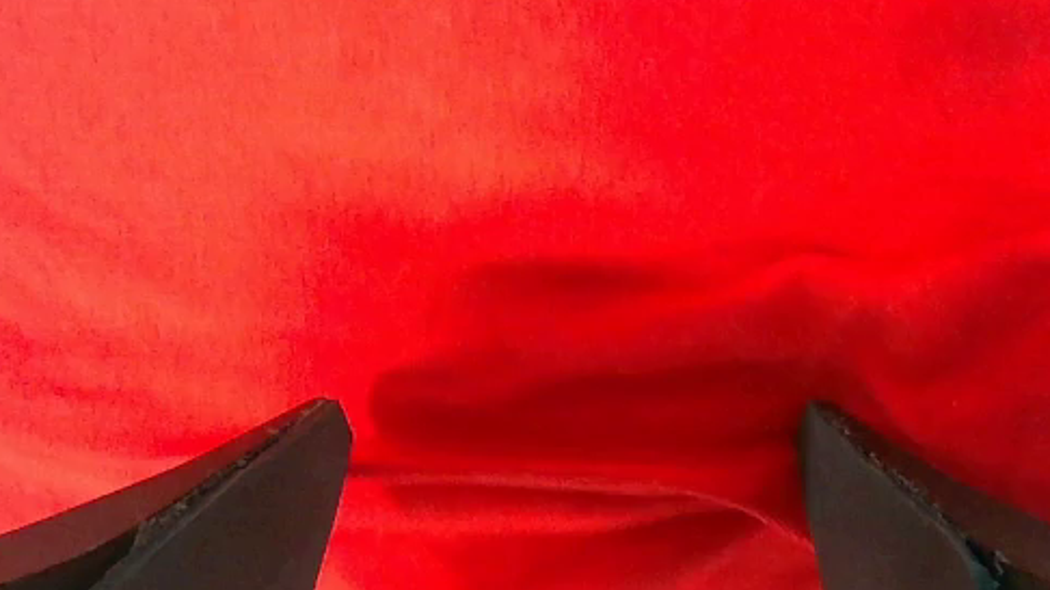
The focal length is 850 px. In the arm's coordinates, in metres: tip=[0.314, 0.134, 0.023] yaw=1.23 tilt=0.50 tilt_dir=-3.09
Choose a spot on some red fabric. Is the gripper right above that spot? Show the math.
Red fabric: pixel (567, 135)
Going straight down, the gripper lands at: (580, 402)
Error right in the picture ≈ -0.003 m
Error up in the picture ≈ 0.049 m
Picture right, in the arm's axes = (cos(yaw), sin(yaw)) = (cos(1.23), sin(1.23)) = (0.334, 0.942)
Picture up, in the arm's axes = (-sin(yaw), cos(yaw)) = (-0.942, 0.334)
Move = error right · picture right + error up · picture up = -0.003 · (0.334, 0.942) + 0.049 · (-0.942, 0.334) = (-0.047, 0.014) m
Target = tip + move = (0.314, 0.134) + (-0.047, 0.014) = (0.267, 0.148) m
Distance to move = √((-0.047)² + 0.014²) = 0.049 m
Lined up (within 0.02 m)? 0.049 ≥ 0.02, so no
